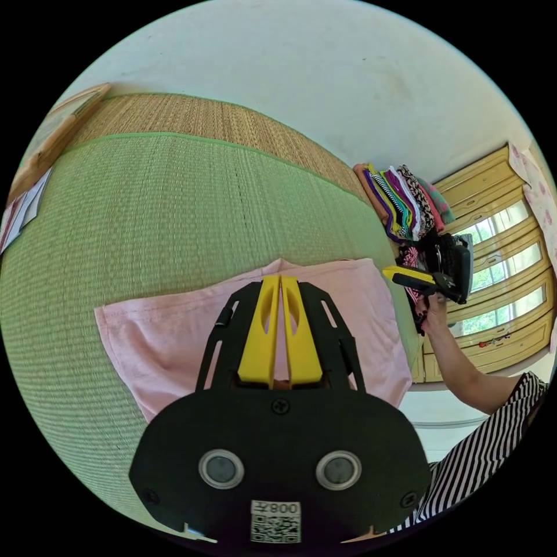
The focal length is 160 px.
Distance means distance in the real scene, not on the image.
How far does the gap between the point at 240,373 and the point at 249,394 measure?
0.044 feet

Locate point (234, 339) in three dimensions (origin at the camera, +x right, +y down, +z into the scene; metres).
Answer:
(-0.023, 0.027, 0.076)

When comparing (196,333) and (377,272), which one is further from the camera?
(377,272)

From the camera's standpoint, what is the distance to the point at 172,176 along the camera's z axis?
0.20 meters

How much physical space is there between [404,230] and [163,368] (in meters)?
1.06

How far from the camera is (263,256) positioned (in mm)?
261

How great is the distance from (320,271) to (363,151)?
36.27 inches

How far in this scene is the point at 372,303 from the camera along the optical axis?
16.13 inches

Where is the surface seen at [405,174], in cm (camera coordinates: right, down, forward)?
(68.4, -60.1, 61.9)

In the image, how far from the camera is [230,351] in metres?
0.07

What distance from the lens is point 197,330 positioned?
0.17 metres

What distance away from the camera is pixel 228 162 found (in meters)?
0.27

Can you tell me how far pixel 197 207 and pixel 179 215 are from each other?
0.03m

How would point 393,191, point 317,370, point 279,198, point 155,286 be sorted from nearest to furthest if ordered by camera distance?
point 317,370
point 155,286
point 279,198
point 393,191

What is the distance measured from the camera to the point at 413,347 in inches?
23.02

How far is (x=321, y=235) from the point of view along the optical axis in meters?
0.37

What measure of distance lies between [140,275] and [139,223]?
0.07 meters

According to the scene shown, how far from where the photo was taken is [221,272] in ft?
0.70

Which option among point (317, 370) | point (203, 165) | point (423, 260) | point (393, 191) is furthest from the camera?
point (423, 260)

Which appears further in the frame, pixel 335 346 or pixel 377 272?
pixel 377 272

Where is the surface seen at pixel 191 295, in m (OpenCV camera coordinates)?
(-0.105, 0.014, 0.175)

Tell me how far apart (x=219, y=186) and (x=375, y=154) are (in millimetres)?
1038

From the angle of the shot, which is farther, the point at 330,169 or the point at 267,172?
the point at 330,169
